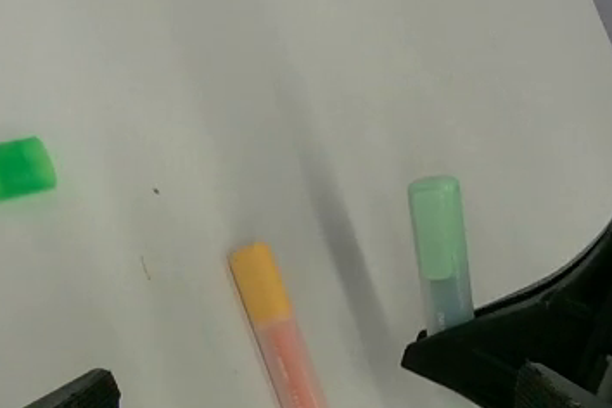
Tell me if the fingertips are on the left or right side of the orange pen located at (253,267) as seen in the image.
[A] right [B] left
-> A
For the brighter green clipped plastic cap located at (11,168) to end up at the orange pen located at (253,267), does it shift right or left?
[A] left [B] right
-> B
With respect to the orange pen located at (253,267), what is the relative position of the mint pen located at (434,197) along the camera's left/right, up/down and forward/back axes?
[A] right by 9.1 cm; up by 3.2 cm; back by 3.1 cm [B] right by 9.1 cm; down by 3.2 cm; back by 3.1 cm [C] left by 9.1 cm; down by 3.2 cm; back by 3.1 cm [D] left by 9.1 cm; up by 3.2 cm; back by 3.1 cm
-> A
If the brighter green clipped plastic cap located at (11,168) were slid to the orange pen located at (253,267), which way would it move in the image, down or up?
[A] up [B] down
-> B
